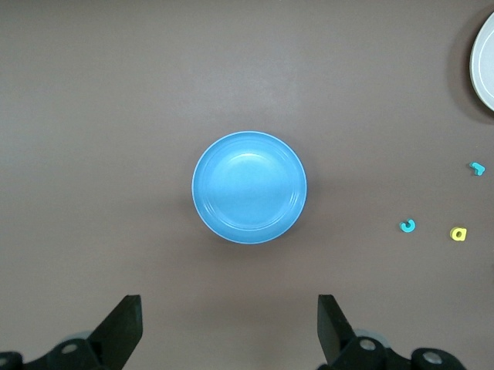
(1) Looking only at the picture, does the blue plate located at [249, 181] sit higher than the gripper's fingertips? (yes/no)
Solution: Yes.
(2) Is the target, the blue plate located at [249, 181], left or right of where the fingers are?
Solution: It's right for the blue plate located at [249, 181].
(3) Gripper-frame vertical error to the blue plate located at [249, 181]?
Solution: It's 4.2 centimetres up.
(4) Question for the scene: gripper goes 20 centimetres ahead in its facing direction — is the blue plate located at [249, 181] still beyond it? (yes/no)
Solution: Yes.
